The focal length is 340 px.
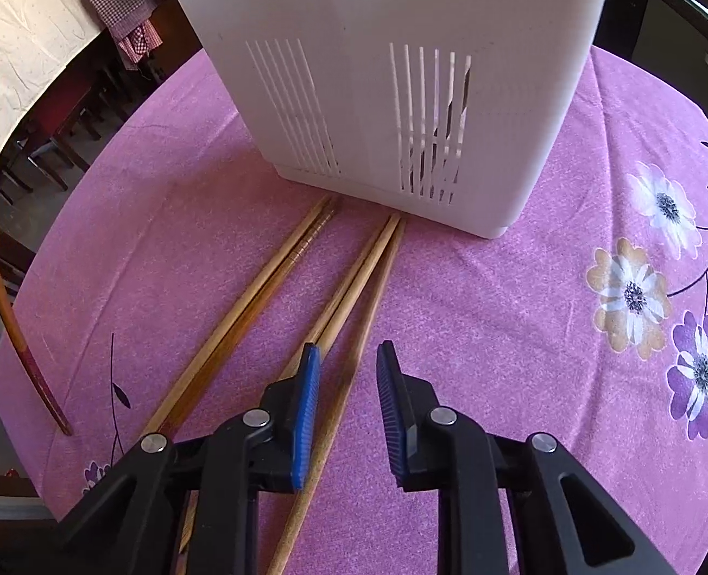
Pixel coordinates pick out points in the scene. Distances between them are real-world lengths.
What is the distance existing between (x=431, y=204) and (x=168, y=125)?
0.787 feet

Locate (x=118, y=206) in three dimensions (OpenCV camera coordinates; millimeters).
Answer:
(-182, -61, 206)

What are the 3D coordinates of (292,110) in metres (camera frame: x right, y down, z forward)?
(-0.024, -0.071, 0.119)

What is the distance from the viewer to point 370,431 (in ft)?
0.426

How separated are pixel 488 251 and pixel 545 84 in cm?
9.4

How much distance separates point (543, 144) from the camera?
0.087 metres

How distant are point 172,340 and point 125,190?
0.144 metres

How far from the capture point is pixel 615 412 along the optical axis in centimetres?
11.2

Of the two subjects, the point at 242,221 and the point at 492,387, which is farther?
the point at 242,221

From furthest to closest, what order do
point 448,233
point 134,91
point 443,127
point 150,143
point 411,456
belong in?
point 134,91 → point 150,143 → point 448,233 → point 443,127 → point 411,456

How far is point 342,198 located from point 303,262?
0.041 m

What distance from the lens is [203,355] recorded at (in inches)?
5.86

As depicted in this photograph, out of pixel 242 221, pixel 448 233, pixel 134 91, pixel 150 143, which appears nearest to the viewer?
pixel 448 233

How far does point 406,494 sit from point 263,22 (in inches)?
7.14

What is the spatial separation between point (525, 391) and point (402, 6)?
0.145 m

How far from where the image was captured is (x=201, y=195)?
0.192 metres

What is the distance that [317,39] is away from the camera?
81 mm

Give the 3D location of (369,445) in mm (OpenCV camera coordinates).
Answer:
(7, 66, 128)

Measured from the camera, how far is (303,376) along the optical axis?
9.7 cm

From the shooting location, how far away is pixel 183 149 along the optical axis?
21.4 cm

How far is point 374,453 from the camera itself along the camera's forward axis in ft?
0.414

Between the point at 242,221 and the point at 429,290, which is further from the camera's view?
the point at 242,221

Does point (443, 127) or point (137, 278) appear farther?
point (137, 278)
